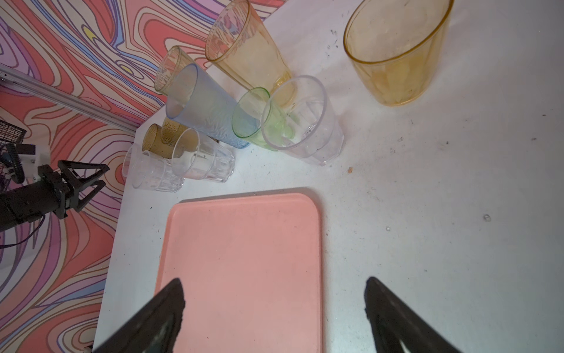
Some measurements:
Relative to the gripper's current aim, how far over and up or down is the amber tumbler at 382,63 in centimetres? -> 10 to the right, 9 up
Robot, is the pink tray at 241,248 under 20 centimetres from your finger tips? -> nope
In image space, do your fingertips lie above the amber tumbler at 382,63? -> nope
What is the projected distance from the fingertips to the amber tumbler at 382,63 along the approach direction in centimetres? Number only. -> 13
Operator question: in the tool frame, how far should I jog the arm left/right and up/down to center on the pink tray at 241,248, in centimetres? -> 4 to the left, 16 down
